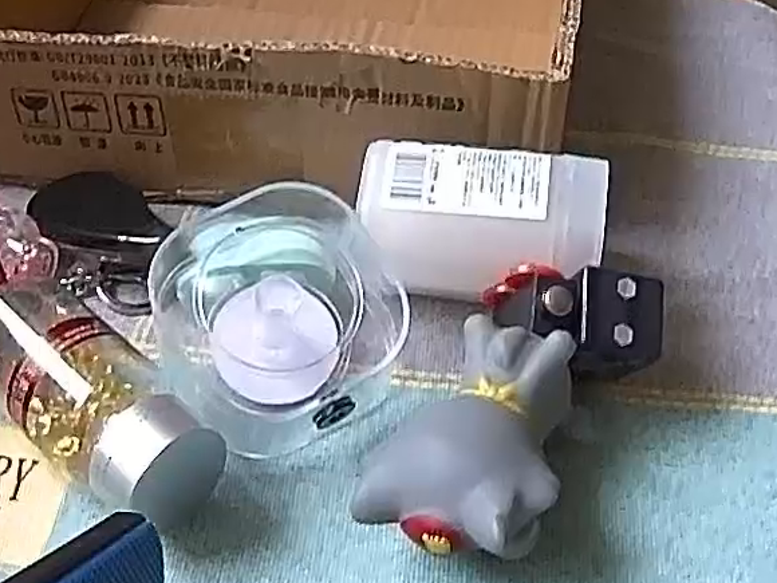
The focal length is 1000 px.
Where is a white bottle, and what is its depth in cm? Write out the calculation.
Pixel: (449, 216)
Endpoints: (358, 214), (604, 234)
Apparent span = √((604 - 358)² + (234 - 214)²) = 247 px
Actual span ≈ 8.1 cm
Distance = focal length · actual span / apparent span = 1000 · 8.1 / 247 = 32.8 cm
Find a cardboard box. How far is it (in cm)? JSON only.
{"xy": [248, 10], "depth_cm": 48.6}
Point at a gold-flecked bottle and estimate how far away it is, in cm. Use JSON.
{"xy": [68, 379], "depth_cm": 28.0}
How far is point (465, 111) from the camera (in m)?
0.356
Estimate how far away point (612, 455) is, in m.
0.329
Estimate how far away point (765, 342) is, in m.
0.371
